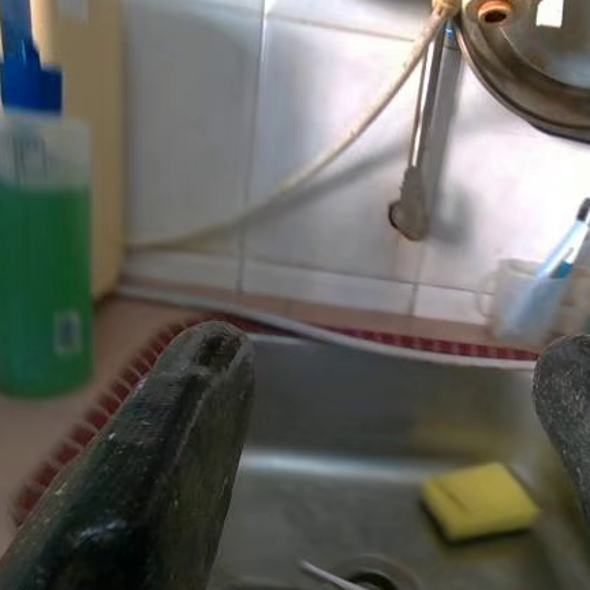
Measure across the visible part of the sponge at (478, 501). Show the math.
True size ≈ 7.2 cm
Opposite edges: (471, 466), (486, 538)
Size in pixels = sqrt((486 - 471)^2 + (538 - 466)^2) = 74 px
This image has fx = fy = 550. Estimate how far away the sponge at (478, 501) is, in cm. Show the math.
Depth = focal length * true size / size in pixels = 550 * 7.2 / 74 = 53.5 cm
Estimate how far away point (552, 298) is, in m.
0.544
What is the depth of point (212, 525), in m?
0.080
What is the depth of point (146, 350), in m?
0.430
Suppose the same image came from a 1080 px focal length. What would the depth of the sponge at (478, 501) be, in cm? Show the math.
Depth = focal length * true size / size in pixels = 1080 * 7.2 / 74 = 105.1 cm
